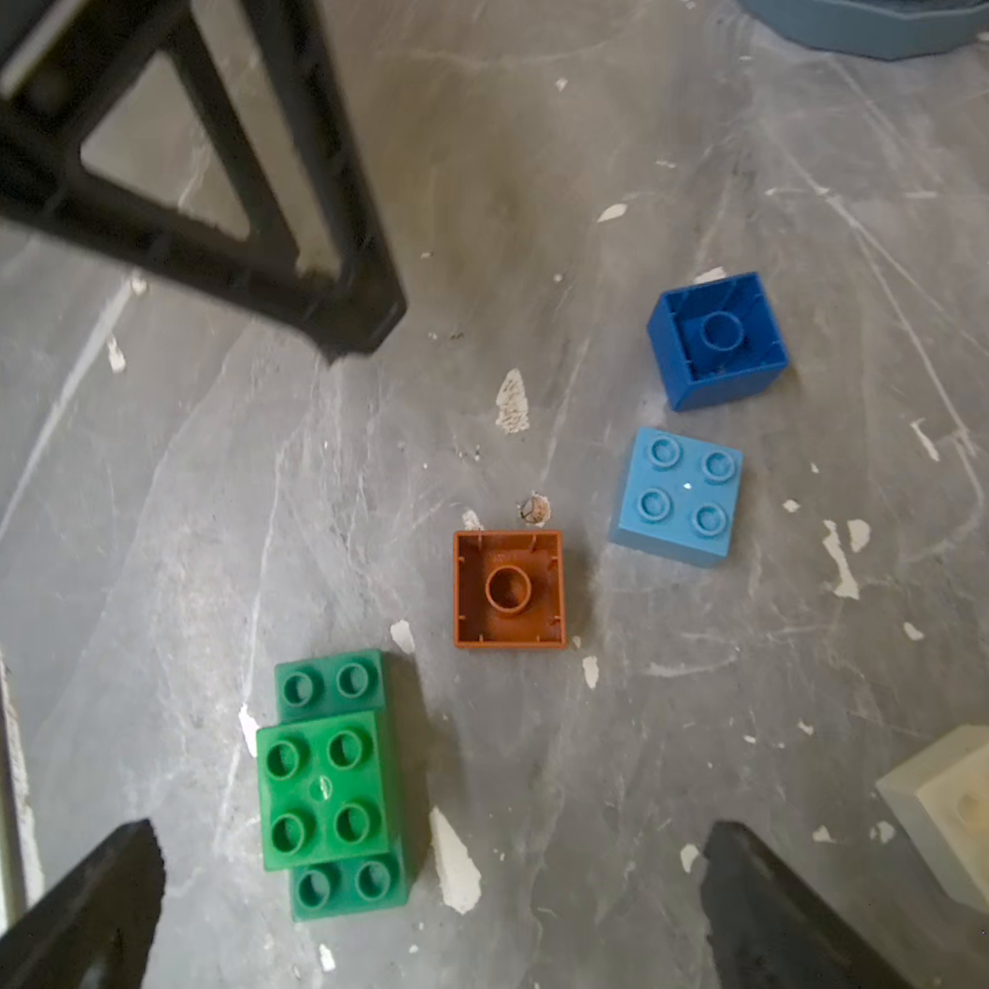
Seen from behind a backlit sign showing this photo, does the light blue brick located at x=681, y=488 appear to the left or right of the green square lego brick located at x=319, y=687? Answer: left
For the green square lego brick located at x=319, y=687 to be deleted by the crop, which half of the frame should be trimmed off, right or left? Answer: left
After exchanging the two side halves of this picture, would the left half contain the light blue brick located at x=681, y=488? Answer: yes
